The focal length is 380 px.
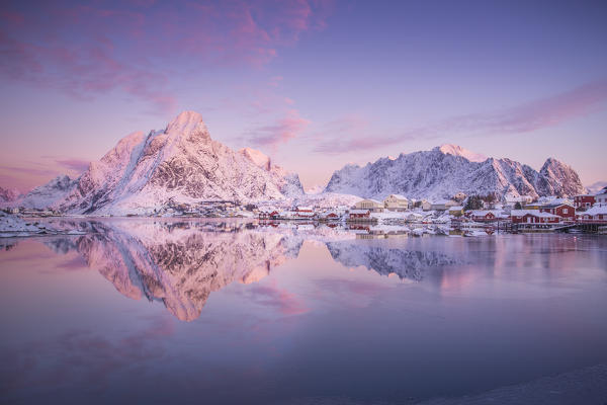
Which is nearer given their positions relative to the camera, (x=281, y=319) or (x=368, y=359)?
(x=368, y=359)

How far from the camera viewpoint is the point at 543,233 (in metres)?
62.3

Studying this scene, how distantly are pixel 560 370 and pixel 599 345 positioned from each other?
2.79m

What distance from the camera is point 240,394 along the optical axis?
8.09 meters

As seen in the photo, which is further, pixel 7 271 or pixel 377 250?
pixel 377 250

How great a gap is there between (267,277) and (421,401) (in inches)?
568

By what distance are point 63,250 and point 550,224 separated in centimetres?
7791

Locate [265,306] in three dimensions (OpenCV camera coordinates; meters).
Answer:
(-1.52, 4.14, 15.29)

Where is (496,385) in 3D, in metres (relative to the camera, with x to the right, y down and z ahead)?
(4.33, 4.10, 8.59)

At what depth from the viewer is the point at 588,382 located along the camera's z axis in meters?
8.72

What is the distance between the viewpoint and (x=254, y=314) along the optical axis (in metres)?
14.1

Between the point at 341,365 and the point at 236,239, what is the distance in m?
38.8

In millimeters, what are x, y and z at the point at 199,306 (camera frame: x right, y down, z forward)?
(-4149, 4149, 15305)

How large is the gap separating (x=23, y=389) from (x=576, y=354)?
13.5 meters

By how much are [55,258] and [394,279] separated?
2528cm

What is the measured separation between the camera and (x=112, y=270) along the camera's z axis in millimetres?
23875

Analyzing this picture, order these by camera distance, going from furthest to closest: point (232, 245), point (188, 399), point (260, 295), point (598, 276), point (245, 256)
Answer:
1. point (232, 245)
2. point (245, 256)
3. point (598, 276)
4. point (260, 295)
5. point (188, 399)

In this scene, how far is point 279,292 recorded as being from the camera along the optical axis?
58.8ft

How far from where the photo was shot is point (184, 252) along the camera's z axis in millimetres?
32844

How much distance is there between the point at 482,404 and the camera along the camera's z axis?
305 inches

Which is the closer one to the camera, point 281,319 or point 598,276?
point 281,319

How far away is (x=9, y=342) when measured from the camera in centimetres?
1123

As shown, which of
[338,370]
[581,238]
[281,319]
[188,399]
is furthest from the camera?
[581,238]
